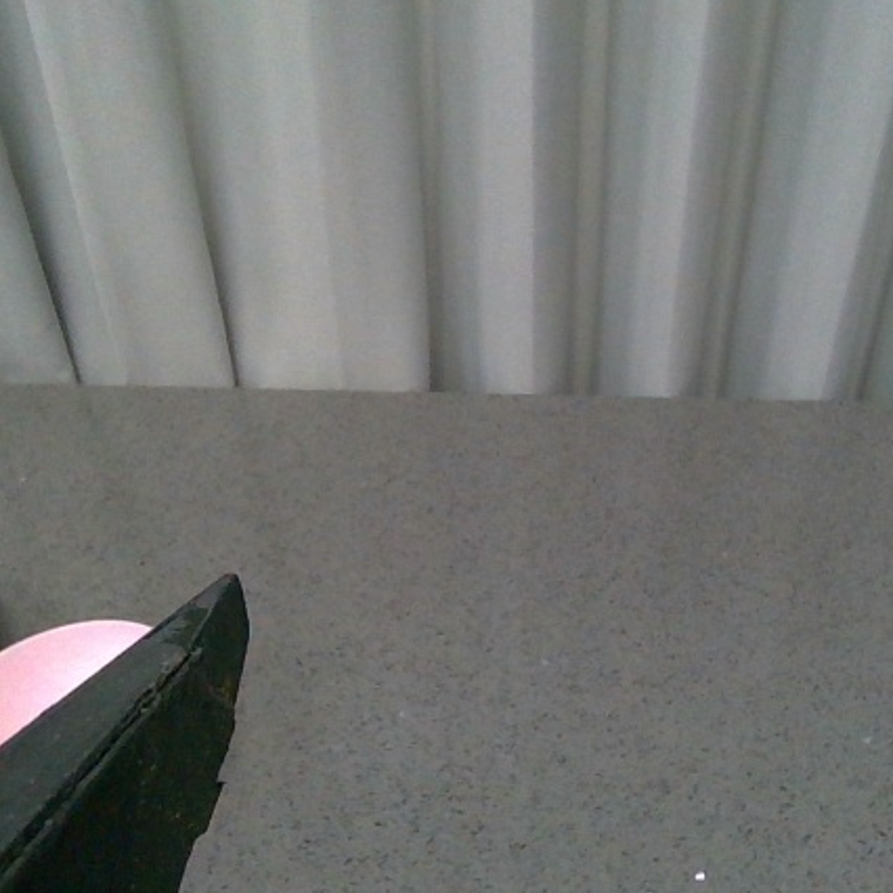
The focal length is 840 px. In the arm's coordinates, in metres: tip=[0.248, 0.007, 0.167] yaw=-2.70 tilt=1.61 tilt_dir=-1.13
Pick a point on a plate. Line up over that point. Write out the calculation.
Plate: at (30, 676)
Where the gripper would land: below the picture
Offset right in the picture ≈ -0.254 m
Offset up in the picture ≈ 0.228 m
Picture right, in the arm's axes = (cos(yaw), sin(yaw)) = (cos(-2.70), sin(-2.70)) = (-0.904, -0.427)
Picture up, in the arm's axes = (-sin(yaw), cos(yaw)) = (0.427, -0.904)
Move = offset right × picture right + offset up × picture up = -0.254 × (-0.904, -0.427) + 0.228 × (0.427, -0.904) = (0.327, -0.098) m
New position = tip + move = (0.248, 0.007) + (0.327, -0.098) = (0.575, -0.091) m
Length of the move = √(0.327² + (-0.098)²) = 0.341 m
Lined up before moving (within 0.02 m)? 0.341 ≥ 0.02, so no
